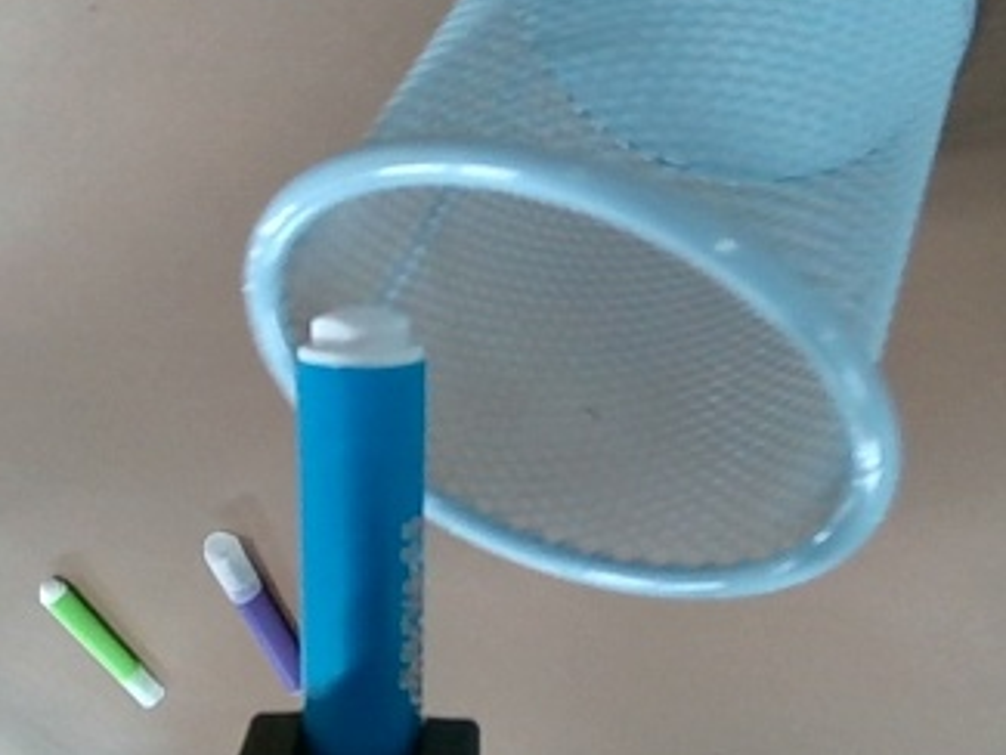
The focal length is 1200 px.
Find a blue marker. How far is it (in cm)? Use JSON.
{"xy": [363, 379], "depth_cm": 13.2}
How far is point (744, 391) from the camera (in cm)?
20.2
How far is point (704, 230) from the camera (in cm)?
12.5
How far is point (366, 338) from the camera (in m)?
0.135
